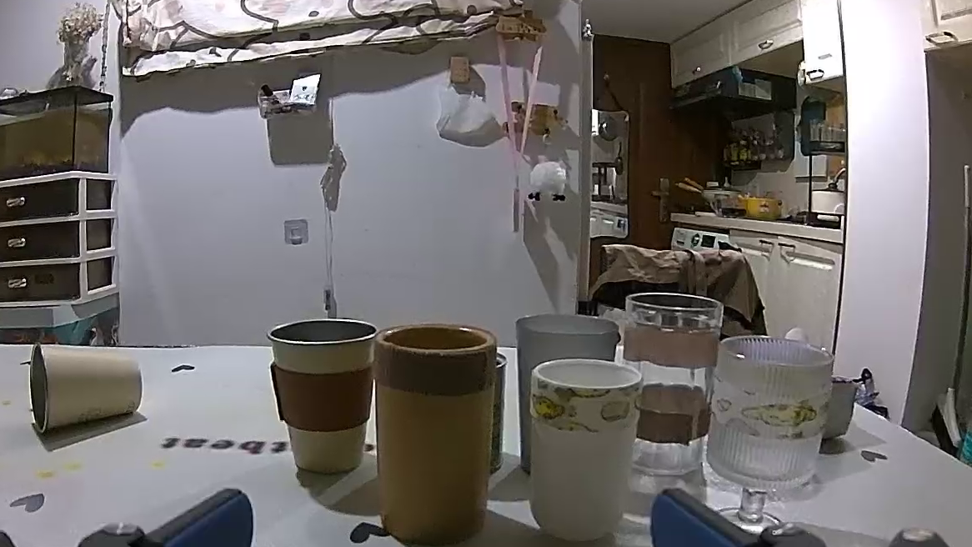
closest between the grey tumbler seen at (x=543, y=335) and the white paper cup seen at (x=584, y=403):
white paper cup
